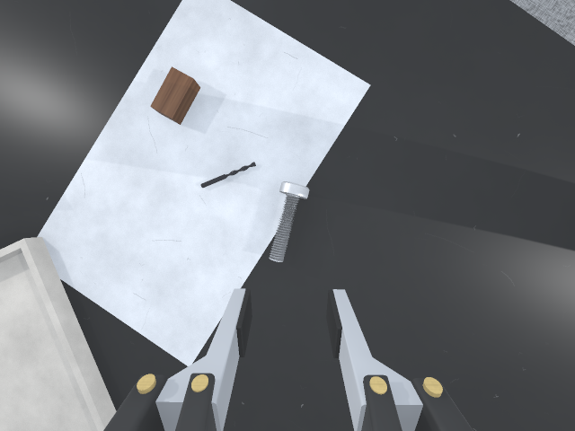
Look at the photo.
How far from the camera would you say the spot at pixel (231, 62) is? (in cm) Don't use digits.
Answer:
twenty-seven centimetres
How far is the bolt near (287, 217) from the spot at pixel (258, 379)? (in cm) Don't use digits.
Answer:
nineteen centimetres
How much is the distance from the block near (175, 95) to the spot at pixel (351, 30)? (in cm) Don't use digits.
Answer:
twenty-one centimetres
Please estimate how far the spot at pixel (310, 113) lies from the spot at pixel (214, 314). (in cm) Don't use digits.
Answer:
twenty-five centimetres
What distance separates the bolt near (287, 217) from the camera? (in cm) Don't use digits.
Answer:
twenty-five centimetres
